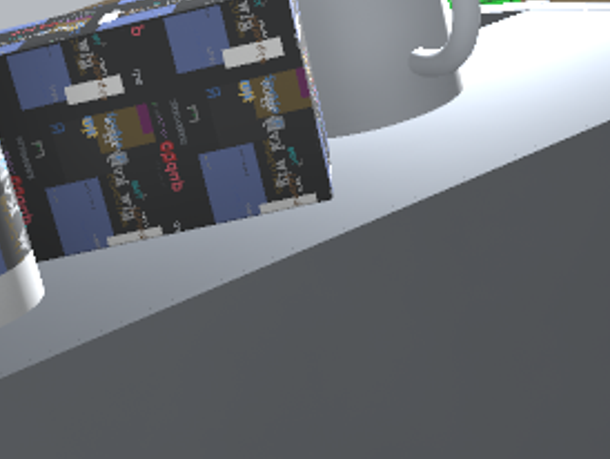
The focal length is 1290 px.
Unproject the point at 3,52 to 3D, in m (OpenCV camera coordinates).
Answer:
(-0.099, -0.058, 0.420)

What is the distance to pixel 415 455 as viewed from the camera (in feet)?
1.404

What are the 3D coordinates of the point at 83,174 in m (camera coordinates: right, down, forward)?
(-0.074, -0.018, 0.428)

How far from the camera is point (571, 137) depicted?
0.440 metres

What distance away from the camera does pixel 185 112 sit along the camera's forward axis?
42.1 centimetres

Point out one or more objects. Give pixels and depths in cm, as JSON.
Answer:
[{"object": "box", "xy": [159, 112], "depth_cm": 42.1}]

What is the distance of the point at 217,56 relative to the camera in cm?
41.6

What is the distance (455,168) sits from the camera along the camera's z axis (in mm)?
435

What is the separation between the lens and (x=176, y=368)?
0.375 meters

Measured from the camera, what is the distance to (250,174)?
0.428m

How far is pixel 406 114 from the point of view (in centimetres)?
50.5
